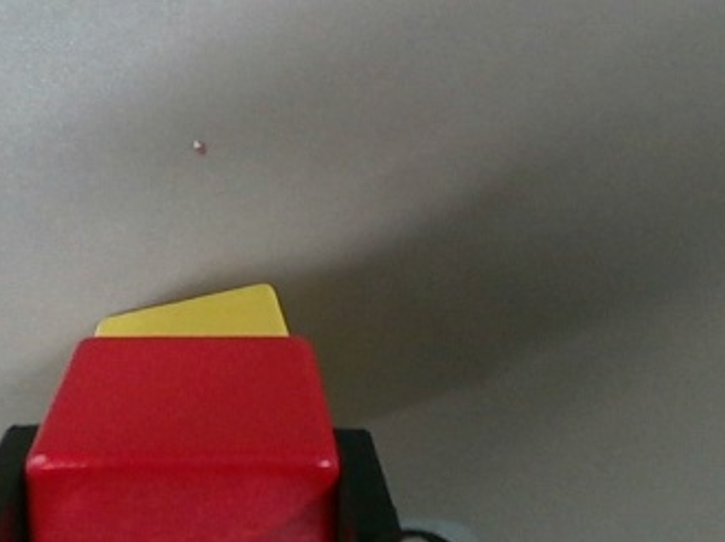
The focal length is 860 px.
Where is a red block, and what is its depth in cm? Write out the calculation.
Pixel: (181, 461)
Edge pixels: (29, 503), (333, 503)
Apparent size = 333 - 29 = 304 px
Real size: about 4.8 cm
Distance from the camera = focal length * real size / apparent size = 860 * 4.8 / 304 = 13.6 cm
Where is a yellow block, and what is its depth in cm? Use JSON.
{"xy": [245, 311], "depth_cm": 22.9}
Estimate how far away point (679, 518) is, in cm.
25.6
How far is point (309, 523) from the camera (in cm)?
13.3
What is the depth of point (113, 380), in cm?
15.8
